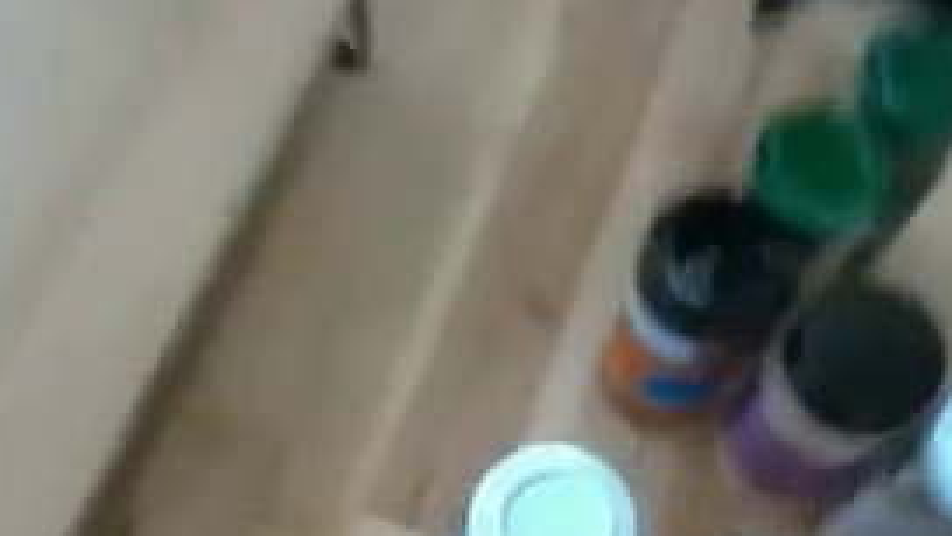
Prompt: Is the width of the green lid seen at (x=820, y=173) above 3 inches?
Response: no

Prompt: What's the depth to the green lid seen at (x=820, y=173) in inches? No need to be exact. Don't use digits.
Response: fourteen inches

Prompt: Depth of the green-lidded jar seen at (x=922, y=85) from the viewer in inches? No need to be exact. Don't use digits.
Response: fourteen inches

